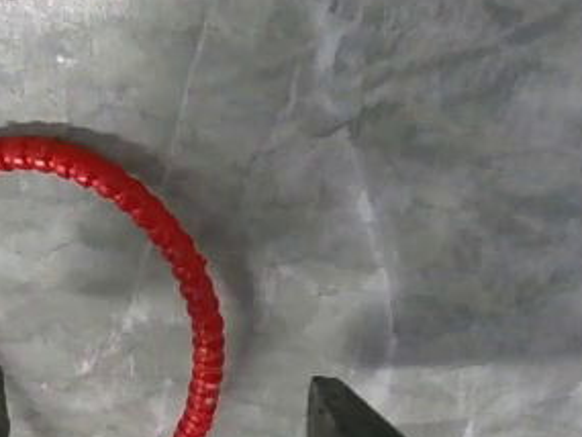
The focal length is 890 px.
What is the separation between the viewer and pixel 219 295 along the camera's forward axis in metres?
0.152

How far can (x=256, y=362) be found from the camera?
6.35 inches

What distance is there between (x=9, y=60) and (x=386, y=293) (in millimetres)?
69

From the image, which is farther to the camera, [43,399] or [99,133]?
[43,399]

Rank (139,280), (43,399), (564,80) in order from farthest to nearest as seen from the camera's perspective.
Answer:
(43,399)
(139,280)
(564,80)

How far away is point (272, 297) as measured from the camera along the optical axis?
0.151 m

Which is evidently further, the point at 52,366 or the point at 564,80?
the point at 52,366

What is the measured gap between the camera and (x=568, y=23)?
11.4 centimetres

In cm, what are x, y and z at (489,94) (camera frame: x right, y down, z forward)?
(2.5, -1.6, 12.1)

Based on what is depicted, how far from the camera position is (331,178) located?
134 millimetres

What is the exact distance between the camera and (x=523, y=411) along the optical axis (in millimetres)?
158

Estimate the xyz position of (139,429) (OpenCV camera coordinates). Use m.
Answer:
(-0.032, 0.044, 0.181)

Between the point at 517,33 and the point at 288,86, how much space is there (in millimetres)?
30

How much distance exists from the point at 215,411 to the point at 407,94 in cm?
7.1

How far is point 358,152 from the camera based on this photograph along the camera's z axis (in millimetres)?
130

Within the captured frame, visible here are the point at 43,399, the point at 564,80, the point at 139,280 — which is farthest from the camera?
the point at 43,399

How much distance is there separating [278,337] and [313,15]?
0.201 feet

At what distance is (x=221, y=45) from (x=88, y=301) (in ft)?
0.194

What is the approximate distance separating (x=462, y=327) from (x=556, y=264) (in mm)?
19

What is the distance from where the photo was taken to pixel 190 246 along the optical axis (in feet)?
0.466

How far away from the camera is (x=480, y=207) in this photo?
133mm

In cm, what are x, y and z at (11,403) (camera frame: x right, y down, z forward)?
(-6.0, 4.0, 18.2)

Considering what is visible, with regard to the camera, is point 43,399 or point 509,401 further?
point 43,399
